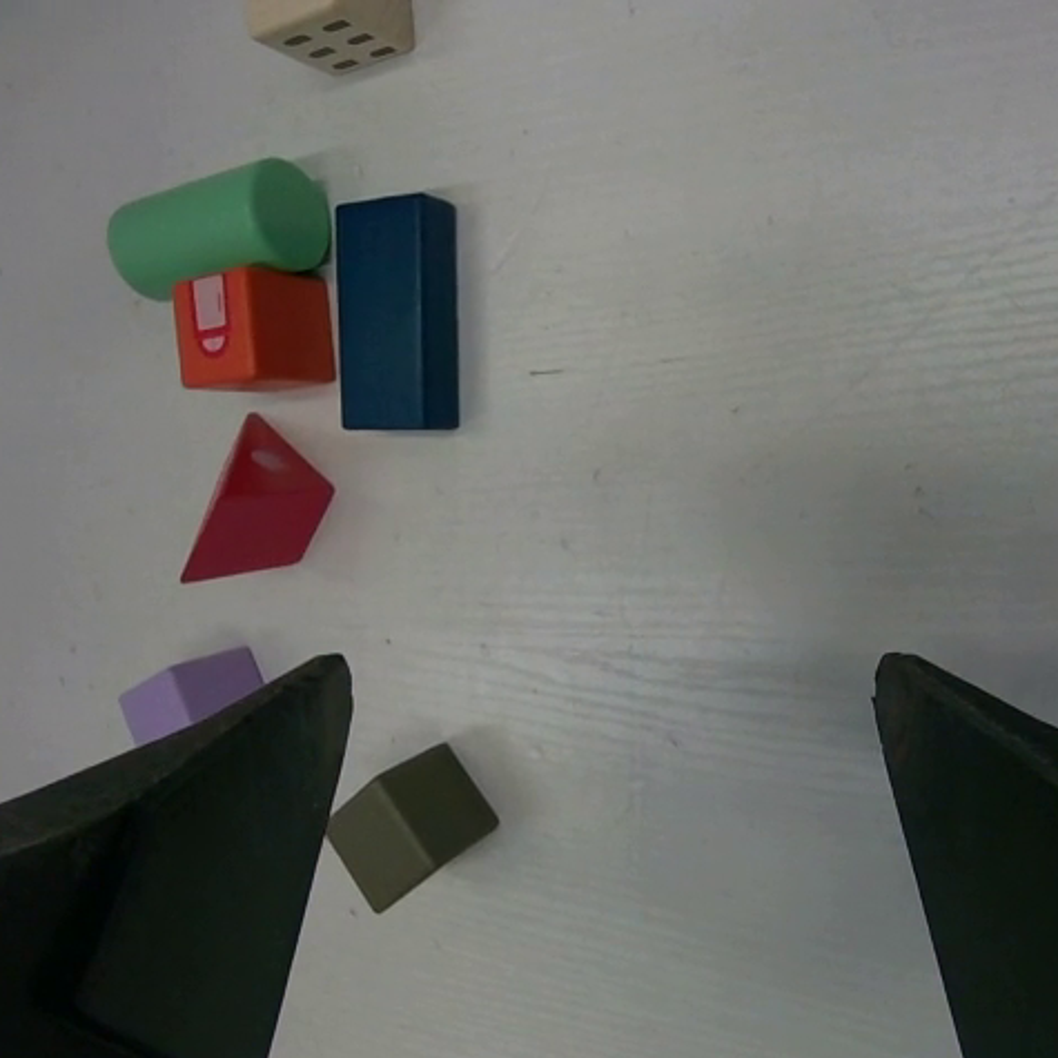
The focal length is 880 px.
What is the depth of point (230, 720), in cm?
10.9
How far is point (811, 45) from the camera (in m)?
0.183
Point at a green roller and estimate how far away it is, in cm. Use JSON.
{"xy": [259, 212], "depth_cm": 22.3}
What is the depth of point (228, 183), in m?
0.224
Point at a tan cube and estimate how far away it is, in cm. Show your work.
Pixel: (332, 34)
Opposite edges: (255, 37), (413, 37)
Apparent span = 413 - 255 = 158 px
Actual span ≈ 3.8 cm
Depth = focal length · actual span / apparent span = 880 · 3.8 / 158 = 21.2 cm
